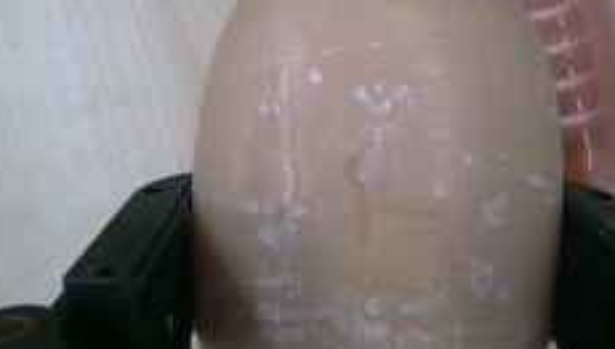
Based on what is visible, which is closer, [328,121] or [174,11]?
[328,121]

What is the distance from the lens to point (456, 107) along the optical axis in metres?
0.069

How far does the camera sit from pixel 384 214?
0.069m

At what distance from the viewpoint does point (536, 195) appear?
0.245 ft

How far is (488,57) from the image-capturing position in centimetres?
7.2

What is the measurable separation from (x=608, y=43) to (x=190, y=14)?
0.380ft

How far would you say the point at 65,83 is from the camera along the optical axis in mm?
175

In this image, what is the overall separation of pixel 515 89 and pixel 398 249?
0.025 meters

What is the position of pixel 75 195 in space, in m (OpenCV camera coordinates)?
(-0.069, 0.006, 0.174)

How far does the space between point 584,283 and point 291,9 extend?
54mm

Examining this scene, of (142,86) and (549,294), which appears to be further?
(142,86)

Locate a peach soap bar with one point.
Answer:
(374, 211)

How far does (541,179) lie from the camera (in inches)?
2.97

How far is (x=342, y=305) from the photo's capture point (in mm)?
71

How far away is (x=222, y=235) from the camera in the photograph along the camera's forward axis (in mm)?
77

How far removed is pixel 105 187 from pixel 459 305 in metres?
0.130

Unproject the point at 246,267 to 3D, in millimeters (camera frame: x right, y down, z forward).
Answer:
(-8, 12, 75)

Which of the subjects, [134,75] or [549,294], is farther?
[134,75]
